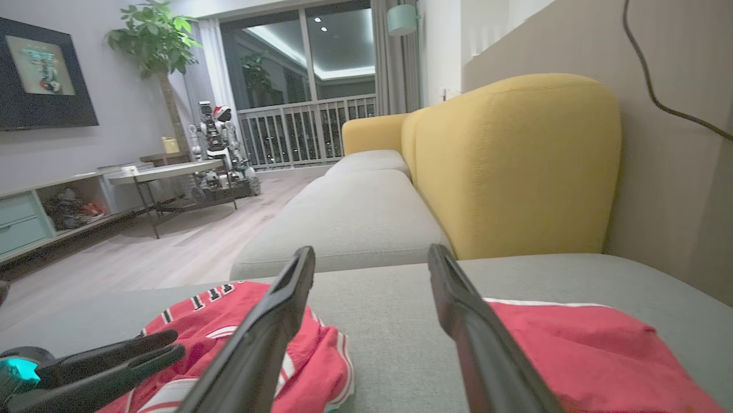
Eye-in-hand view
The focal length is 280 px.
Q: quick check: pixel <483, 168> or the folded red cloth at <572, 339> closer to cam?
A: folded red cloth at <572, 339>
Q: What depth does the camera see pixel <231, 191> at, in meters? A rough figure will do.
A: 2.84
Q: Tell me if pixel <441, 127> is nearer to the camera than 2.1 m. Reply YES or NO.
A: YES
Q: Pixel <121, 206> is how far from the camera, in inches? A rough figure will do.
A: 89
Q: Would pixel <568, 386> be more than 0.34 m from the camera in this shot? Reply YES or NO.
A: NO
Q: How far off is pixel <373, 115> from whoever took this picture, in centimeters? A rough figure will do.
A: 383
